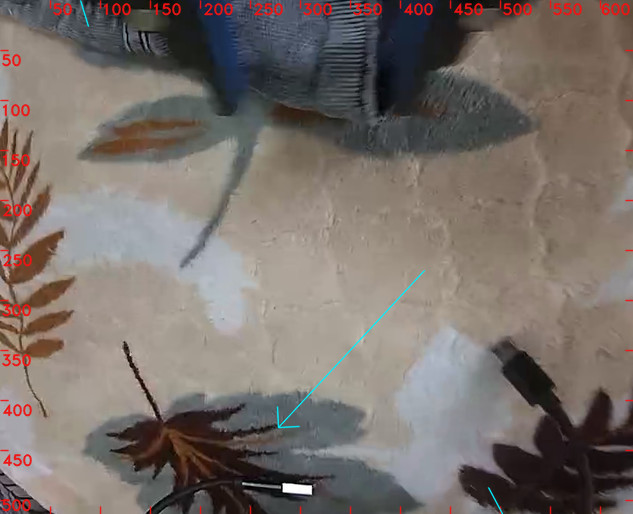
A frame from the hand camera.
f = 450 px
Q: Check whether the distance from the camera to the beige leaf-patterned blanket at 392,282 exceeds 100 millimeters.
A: Yes
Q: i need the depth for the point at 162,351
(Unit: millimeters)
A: 182 millimeters
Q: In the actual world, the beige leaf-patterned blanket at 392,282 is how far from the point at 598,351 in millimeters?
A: 71 millimeters
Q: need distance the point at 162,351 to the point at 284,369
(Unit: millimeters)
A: 58 millimeters
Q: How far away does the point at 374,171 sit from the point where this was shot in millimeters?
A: 133 millimeters
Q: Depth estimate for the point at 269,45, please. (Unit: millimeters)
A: 115 millimeters
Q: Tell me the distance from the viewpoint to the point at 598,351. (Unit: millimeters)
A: 117 millimeters
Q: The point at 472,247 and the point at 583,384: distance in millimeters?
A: 60 millimeters
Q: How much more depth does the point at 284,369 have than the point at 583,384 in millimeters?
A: 40 millimeters
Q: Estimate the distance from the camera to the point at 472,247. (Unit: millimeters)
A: 128 millimeters
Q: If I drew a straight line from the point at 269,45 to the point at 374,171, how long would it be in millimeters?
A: 49 millimeters
